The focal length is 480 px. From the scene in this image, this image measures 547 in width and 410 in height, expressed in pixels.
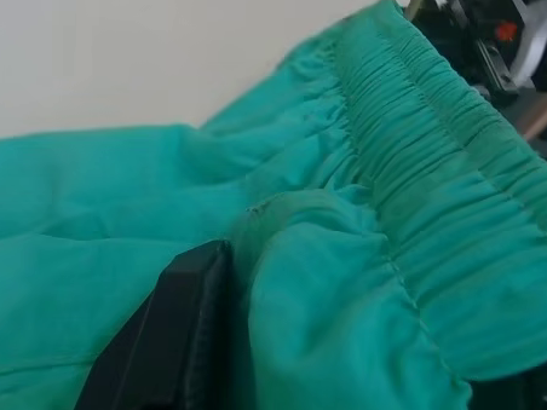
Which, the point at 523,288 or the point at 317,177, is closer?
the point at 523,288

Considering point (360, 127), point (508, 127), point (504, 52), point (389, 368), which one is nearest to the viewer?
point (389, 368)

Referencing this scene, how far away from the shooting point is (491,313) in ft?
0.206

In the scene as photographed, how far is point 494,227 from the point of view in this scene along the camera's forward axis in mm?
70

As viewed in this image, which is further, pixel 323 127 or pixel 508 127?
pixel 323 127

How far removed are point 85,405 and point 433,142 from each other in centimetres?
7.6

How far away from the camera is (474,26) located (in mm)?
238

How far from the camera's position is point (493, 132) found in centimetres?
8.5

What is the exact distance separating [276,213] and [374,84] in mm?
51

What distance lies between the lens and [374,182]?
98mm

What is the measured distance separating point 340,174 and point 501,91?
0.517ft

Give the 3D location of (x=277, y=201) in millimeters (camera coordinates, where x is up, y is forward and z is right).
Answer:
(1, 93, 1)

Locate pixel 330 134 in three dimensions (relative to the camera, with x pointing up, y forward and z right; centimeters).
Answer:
(1.8, 12.1, 1.5)

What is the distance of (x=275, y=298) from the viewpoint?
0.233ft

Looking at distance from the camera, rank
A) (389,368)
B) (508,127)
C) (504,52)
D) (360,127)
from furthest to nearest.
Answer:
(504,52), (360,127), (508,127), (389,368)

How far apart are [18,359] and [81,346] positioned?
0.038 feet

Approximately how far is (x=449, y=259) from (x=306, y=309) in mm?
23

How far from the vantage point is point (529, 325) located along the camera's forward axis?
61mm

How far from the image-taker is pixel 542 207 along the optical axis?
2.70 inches

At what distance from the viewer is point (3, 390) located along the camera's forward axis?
0.291 feet

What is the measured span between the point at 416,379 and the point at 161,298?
0.122 feet

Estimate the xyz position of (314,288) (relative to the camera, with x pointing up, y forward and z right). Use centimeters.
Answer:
(-1.2, 7.1, 0.6)

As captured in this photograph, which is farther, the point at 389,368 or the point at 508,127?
the point at 508,127
